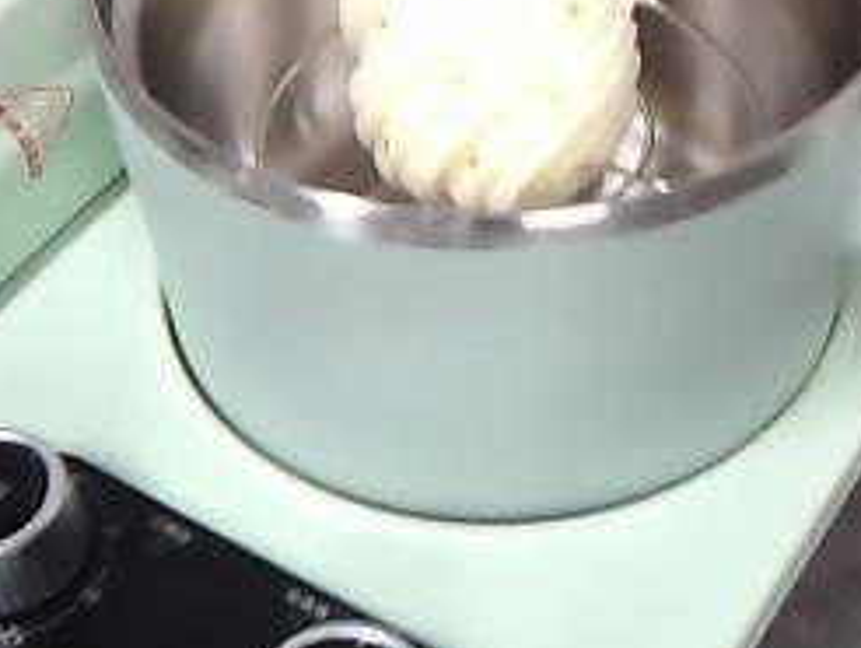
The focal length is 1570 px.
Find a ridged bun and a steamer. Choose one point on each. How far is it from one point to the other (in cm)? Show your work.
Ridged bun: pixel (488, 26), depth ≈ 30.0 cm
Steamer: pixel (488, 373), depth ≈ 28.4 cm
Gap across the image ≈ 6.7 cm
Depth gap = 30.0 − 28.4 = 1.6 cm
Total distance = √(gap across the image² + depth gap²) = √(6.7² + 1.6²) = 6.9 cm
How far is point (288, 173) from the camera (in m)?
0.34
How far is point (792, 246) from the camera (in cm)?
28.1
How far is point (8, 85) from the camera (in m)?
0.36
